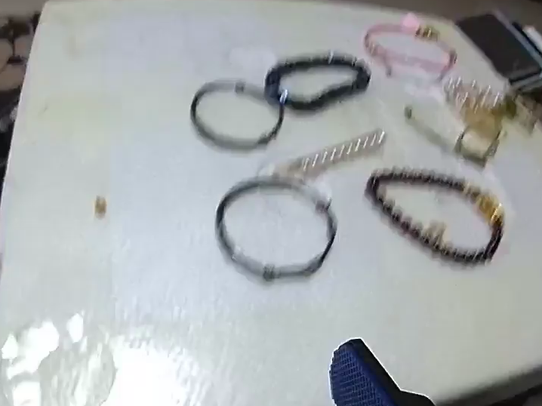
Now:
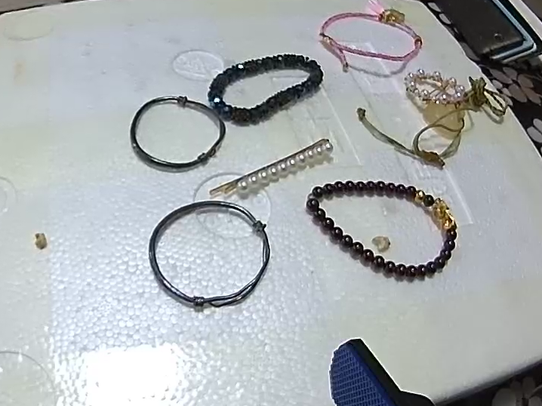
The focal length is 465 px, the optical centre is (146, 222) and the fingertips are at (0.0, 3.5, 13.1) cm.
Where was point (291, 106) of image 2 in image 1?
[343, 101]
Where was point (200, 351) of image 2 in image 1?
[268, 325]
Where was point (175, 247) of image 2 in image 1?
[241, 221]
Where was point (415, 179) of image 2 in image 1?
[462, 174]
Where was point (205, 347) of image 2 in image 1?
[273, 321]
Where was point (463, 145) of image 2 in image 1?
[501, 149]
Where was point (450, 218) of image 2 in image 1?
[495, 212]
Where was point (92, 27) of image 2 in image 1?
[145, 16]
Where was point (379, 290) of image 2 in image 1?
[435, 275]
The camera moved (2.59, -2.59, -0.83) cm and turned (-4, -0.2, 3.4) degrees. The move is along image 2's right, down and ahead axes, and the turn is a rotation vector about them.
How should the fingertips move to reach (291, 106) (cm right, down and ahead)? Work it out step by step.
In image 1: (343, 101)
Lens distortion: too large to triangulate
Depth by eye: about 23.1 cm
Right of the camera: about 7.6 cm
Down from the camera: about -6.1 cm
Offset = (right, down, depth) - fingertips = (7.6, -6.1, 23.1) - (0.0, 3.5, 13.1) = (7.6, -9.6, 10.0) cm
Between the fingers? no
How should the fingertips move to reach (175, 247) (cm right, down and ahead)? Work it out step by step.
In image 1: (241, 221)
Lens distortion: small
Corrected for the turn = (241, 221) rotated by (4, 0.2, -3.4) degrees = (242, 183)
Parallax in x = 242 - 175 = 67 px
Pixels from centre = 242 - 146 = 96 px
Depth = (focal length * move right - pixels from centre * move ahead) / parallax = (465 * 2.59 - 96 * (-0.83)) / 67 = (1204.35 - (-79.68)) / 67 = 1284.03 / 67 = 19.2 cm
Right of the camera = (x - centre x) * depth / focal length = (175 - 146) * 19.2 / 465 = 1.2 cm
Down from the camera = (y - centre y) * depth / focal length = (247 - 222) * 19.2 / 465 = 1.0 cm
Offset = (right, down, depth) - fingertips = (1.2, 1.0, 19.2) - (0.0, 3.5, 13.1) = (1.2, -2.5, 6.1) cm
Between the fingers? no
